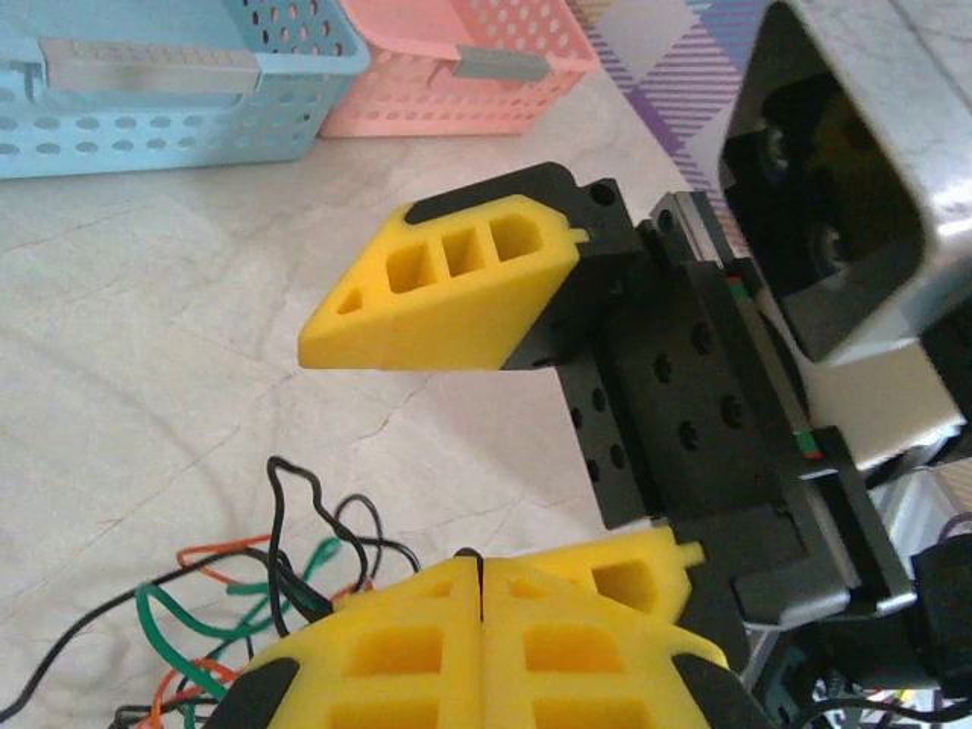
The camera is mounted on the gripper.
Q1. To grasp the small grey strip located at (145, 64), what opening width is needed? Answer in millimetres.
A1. Around 17 mm

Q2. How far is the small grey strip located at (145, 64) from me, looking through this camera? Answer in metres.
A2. Around 0.225 m

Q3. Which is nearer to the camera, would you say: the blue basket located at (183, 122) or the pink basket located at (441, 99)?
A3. The blue basket

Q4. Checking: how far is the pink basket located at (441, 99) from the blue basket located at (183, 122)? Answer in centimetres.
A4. Around 16.5 cm

